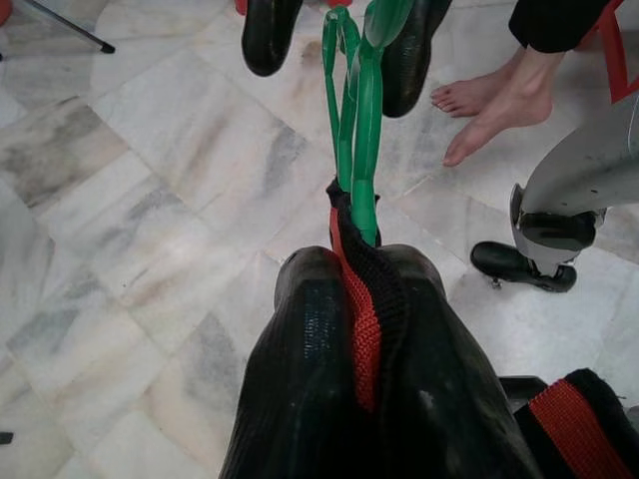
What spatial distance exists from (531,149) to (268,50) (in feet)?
2.953

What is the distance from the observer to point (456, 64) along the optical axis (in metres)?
0.996

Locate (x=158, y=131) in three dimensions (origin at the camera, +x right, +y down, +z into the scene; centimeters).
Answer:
(-44.4, -28.6, 108.3)

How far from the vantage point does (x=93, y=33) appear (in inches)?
49.03

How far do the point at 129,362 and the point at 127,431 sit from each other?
14.4cm

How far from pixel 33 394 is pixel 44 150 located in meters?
0.656

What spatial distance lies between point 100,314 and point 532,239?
3.067 feet

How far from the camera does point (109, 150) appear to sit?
1.094m

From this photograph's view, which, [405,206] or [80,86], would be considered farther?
[80,86]

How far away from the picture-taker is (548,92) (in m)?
0.745

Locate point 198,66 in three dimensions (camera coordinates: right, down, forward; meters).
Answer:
(-0.351, -0.482, 1.132)

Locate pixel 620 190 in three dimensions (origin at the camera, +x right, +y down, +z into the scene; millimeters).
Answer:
(257, -41, 346)

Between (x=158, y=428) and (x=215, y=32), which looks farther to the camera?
(x=215, y=32)

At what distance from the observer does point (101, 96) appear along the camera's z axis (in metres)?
1.157

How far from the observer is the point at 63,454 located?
0.878 m

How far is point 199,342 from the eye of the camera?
35.19 inches

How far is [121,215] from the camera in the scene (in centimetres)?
102.6

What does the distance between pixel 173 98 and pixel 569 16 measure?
3.064 feet

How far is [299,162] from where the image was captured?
98.4 centimetres

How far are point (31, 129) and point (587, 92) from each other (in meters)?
1.470
